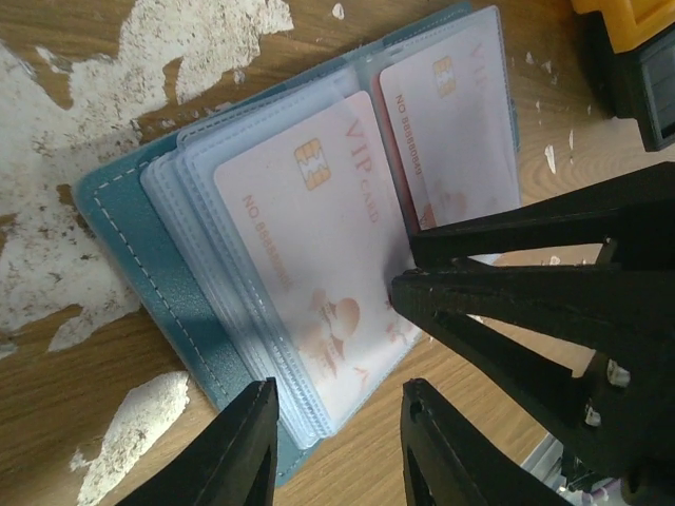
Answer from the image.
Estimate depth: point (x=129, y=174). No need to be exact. Maybe 8 centimeters.
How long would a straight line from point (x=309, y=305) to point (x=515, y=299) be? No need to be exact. Around 5 centimeters.
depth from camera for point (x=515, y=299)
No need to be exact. Point (x=515, y=299) sits about 10 centimeters away.
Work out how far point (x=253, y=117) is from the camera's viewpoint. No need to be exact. About 9 centimeters from the camera.
